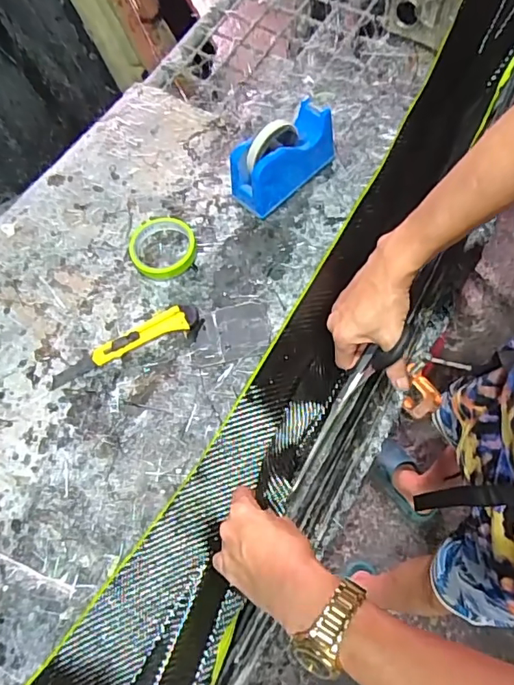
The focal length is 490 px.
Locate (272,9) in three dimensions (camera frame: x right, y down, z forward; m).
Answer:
(0.029, -0.613, 0.896)

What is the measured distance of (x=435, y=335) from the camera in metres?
0.642

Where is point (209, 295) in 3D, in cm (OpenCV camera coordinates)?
(-6.5, -6.5, 67.2)

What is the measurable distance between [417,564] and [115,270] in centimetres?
75.6

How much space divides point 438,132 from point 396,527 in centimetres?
96.5

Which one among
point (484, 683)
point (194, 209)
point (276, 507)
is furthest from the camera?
point (194, 209)

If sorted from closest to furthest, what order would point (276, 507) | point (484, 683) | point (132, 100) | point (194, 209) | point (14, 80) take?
point (484, 683), point (276, 507), point (194, 209), point (132, 100), point (14, 80)

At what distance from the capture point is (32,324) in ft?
2.189

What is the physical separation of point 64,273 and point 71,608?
0.428 meters

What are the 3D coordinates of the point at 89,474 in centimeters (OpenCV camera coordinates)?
(-20.0, 15.8, 58.1)

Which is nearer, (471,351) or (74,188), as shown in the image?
(74,188)

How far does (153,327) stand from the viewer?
65.0 cm

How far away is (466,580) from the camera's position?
66.9 cm

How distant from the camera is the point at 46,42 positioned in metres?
1.361

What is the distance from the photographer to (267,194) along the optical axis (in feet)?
2.288

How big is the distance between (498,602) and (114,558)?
0.477 metres

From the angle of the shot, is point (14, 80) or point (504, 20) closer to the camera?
point (504, 20)

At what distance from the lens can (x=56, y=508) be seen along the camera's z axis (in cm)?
57.1

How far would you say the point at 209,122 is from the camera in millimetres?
795

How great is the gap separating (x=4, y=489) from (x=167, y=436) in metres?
0.203

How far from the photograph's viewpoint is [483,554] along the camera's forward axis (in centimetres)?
62.6

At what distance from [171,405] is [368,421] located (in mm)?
243

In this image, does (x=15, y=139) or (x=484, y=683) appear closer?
(x=484, y=683)
